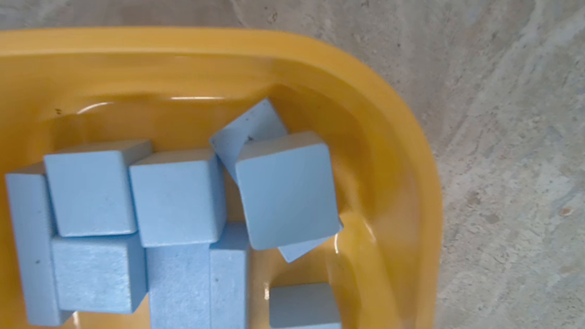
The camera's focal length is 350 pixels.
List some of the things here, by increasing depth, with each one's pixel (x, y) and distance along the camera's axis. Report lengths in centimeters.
1. light blue block: [286, 184]; 11.3 cm
2. light blue block: [89, 187]; 13.1 cm
3. light blue block: [179, 199]; 13.1 cm
4. light blue block: [31, 211]; 13.5 cm
5. light blue block: [106, 274]; 13.9 cm
6. light blue block: [261, 122]; 13.9 cm
7. light blue block: [290, 253]; 15.1 cm

